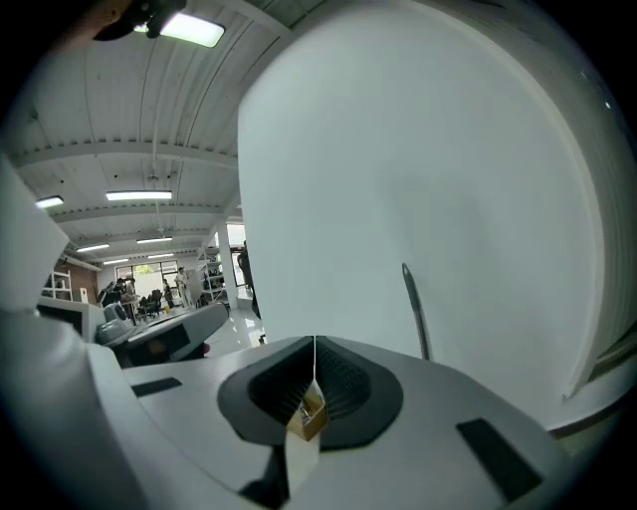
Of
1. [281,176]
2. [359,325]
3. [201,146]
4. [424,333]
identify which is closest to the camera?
[424,333]

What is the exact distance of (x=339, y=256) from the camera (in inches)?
18.55

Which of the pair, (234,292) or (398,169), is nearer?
(398,169)

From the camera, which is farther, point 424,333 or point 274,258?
point 274,258

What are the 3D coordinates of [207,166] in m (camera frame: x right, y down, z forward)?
(-1.996, -1.637, 2.107)

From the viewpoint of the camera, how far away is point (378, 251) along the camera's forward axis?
393 millimetres

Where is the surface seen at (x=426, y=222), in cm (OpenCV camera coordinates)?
(26.1, -8.3, 31.0)

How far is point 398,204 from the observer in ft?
1.136

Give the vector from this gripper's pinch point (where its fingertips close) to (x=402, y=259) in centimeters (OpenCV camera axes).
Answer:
(22.4, -4.7, 25.0)

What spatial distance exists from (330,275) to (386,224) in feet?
0.786

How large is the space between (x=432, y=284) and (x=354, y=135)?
1.581ft

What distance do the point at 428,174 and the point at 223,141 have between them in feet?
8.876

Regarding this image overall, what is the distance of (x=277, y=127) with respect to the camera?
23.77 inches

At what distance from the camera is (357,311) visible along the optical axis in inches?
17.74

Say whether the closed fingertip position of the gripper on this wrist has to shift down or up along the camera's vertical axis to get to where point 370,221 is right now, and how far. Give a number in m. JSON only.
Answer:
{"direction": "up", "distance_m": 0.152}

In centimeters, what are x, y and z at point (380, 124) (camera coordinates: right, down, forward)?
(18.3, -38.9, 33.3)

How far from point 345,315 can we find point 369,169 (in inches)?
18.01

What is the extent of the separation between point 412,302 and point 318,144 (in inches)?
23.44

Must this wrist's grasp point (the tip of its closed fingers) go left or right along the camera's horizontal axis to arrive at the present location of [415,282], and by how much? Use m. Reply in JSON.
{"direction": "right", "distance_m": 0.255}

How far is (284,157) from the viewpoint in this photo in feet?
1.932

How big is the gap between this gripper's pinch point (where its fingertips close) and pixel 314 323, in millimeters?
516

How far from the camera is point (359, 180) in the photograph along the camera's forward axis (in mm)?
401

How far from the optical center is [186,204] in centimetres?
300.8

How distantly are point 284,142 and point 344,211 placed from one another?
47.1cm

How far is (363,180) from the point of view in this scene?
1.293ft

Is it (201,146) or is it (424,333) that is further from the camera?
(201,146)

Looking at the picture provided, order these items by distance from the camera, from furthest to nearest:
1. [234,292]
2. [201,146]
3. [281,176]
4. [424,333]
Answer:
[234,292]
[201,146]
[281,176]
[424,333]
